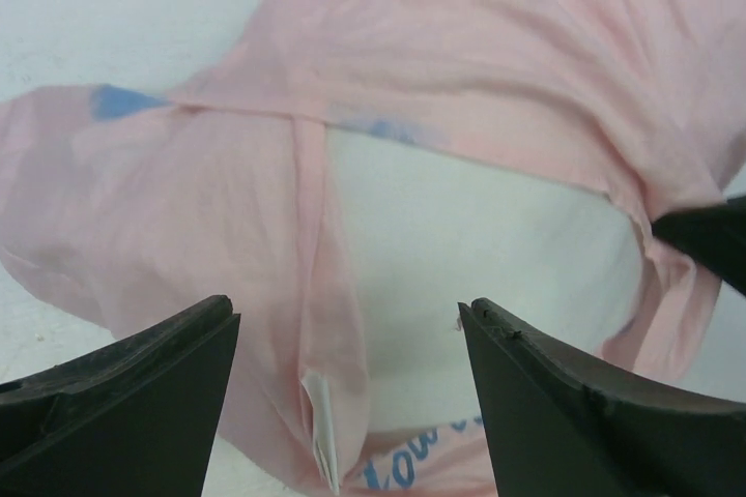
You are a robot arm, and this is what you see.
<question>Is the pink hem to the left of the fingers?</question>
<answer>yes</answer>
<question>Along the horizontal axis of the image, is the white pillow near [478, 249] left or right of the pink hem?</question>
<answer>right</answer>
